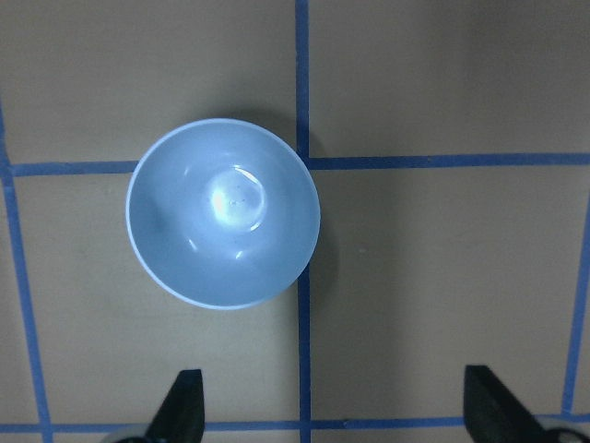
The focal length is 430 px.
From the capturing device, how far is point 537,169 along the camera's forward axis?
1.158 ft

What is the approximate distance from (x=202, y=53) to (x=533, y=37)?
0.826 feet

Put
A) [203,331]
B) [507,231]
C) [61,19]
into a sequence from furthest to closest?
[203,331], [507,231], [61,19]

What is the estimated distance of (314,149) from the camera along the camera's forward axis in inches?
13.73

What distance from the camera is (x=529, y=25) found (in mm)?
324

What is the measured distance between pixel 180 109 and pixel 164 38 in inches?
2.07

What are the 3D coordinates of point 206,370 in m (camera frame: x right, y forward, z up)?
(-0.089, 0.401, -0.140)

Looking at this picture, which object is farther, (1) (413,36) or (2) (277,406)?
(2) (277,406)

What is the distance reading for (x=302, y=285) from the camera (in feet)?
1.247

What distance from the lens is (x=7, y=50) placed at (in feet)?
1.067

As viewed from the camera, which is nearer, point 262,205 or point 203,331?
point 262,205

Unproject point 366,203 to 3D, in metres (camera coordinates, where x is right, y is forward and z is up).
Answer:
(0.053, 0.361, 0.014)

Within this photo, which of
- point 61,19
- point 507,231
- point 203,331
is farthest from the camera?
point 203,331

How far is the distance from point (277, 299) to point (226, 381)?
9.7 cm

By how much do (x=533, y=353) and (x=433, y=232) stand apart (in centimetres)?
15.7

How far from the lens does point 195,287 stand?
1.107 feet

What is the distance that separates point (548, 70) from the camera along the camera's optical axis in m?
0.333

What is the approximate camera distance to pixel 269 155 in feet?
1.072

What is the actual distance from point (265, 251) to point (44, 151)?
0.638 feet

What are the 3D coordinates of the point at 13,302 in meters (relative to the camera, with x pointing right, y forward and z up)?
(-0.257, 0.382, -0.073)

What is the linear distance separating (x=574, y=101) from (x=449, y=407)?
0.293 metres

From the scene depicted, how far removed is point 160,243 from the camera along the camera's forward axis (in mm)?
334

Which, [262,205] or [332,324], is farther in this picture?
[332,324]
